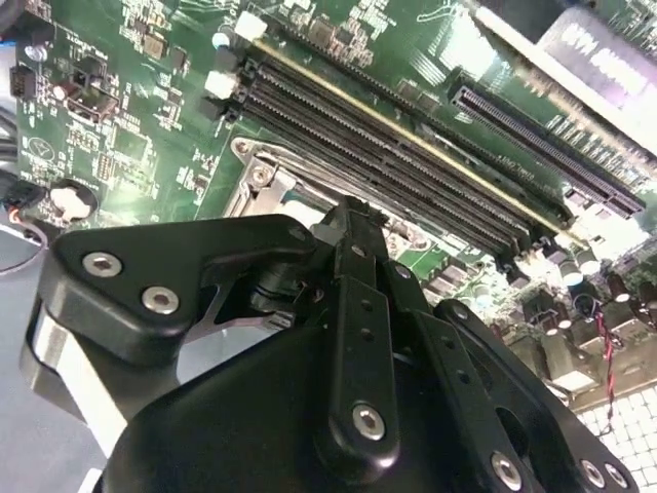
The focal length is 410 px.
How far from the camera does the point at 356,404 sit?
0.212 feet

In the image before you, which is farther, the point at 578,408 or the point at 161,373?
the point at 578,408

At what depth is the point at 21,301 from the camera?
0.21 m

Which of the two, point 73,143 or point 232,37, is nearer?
point 232,37

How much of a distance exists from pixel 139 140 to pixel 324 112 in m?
0.09

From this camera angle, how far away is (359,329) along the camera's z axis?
0.08m

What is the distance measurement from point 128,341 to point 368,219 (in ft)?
0.33

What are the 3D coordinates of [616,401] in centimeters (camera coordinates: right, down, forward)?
(14.0, 7.6, 19.5)

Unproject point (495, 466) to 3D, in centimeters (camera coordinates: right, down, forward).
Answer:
(2.7, 3.5, 6.4)

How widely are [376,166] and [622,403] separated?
163 mm

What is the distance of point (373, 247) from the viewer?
0.440 feet

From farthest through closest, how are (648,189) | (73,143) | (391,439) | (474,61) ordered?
1. (73,143)
2. (648,189)
3. (474,61)
4. (391,439)

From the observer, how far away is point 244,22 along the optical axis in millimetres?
123

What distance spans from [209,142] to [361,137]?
0.218 ft

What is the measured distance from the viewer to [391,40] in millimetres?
139

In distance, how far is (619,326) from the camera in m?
0.19

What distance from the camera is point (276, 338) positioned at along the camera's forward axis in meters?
0.08

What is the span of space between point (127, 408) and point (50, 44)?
0.16 meters

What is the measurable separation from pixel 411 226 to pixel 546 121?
0.224ft

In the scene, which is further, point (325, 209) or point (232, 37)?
point (325, 209)

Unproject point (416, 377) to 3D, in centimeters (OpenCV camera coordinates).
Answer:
(1.9, 2.9, 8.7)

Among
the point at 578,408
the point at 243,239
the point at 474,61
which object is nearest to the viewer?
the point at 243,239

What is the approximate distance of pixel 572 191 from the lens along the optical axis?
166 mm
